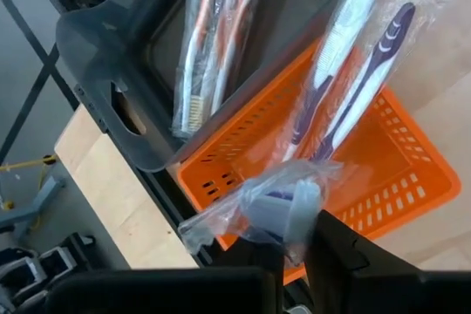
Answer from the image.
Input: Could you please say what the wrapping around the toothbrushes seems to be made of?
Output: Clear plastic.
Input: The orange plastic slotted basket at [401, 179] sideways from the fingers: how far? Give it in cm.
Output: right: 8.4cm
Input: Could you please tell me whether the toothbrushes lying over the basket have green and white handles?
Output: No, they're purple and white.
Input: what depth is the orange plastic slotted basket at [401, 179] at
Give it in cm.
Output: 19.3cm
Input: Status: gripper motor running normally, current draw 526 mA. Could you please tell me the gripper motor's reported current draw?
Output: The gripper motor's reported current draw is 526 mA.
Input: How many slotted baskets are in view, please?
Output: One.
